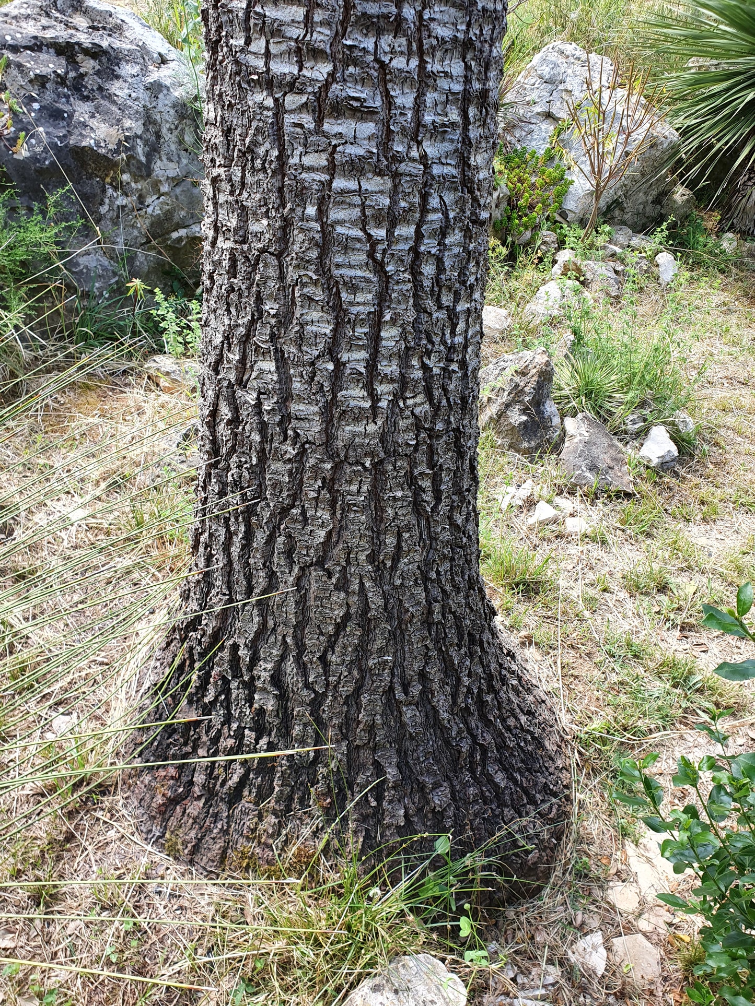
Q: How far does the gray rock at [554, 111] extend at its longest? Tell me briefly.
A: About 0.92 metres, I think.
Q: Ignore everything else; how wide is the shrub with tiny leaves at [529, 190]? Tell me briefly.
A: That'd be about 0.29 metres.
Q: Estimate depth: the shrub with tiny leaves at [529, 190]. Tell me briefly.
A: Depth: 3.46 metres.
